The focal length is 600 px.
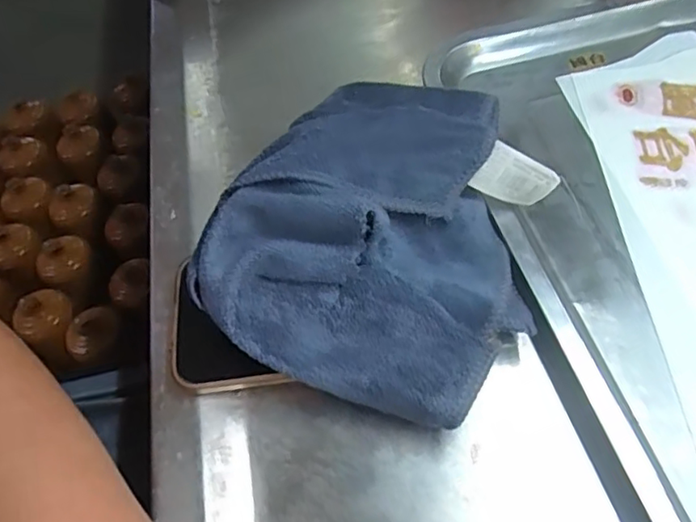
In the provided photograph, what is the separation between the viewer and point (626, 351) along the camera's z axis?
0.291 metres

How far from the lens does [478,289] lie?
0.911ft

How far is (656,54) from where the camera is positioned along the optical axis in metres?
0.403

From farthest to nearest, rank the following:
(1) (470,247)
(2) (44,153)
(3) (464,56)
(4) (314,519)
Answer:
1. (2) (44,153)
2. (3) (464,56)
3. (1) (470,247)
4. (4) (314,519)

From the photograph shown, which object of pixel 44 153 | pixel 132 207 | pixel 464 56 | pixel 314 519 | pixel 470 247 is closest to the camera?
pixel 314 519

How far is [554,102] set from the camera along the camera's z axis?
0.386 m

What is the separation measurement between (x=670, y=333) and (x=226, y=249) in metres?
0.223

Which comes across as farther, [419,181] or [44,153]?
[44,153]

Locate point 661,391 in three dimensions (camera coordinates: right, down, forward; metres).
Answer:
(0.149, 0.062, 0.280)

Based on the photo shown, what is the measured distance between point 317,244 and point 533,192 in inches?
4.86

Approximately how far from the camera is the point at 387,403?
0.261m

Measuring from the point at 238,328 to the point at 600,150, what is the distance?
0.801 ft

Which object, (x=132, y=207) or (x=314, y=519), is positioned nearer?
(x=314, y=519)

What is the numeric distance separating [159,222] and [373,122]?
14.2 centimetres

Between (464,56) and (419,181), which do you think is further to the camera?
(464,56)

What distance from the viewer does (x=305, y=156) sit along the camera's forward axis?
0.917ft

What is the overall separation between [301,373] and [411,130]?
12.9 cm

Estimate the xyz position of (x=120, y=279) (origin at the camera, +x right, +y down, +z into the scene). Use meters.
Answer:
(-0.324, 0.027, 0.873)

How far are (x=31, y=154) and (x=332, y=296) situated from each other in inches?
38.20

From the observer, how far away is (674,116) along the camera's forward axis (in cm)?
36.9

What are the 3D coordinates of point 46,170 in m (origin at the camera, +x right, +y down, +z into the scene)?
(-0.499, -0.150, 1.012)

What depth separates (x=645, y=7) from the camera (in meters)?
0.416

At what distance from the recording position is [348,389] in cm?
26.5
